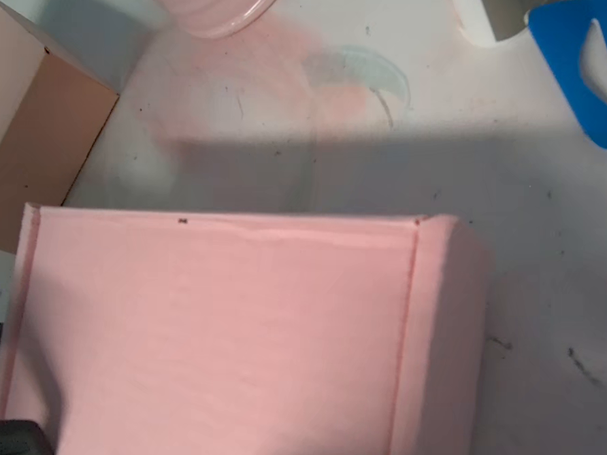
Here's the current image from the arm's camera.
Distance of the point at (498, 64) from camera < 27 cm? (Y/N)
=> Y.
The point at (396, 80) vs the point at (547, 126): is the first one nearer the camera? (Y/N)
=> N.
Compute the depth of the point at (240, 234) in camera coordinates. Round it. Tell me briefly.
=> Looks like 12 cm.
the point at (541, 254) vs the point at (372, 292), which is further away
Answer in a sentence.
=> I'd go with the point at (541, 254).
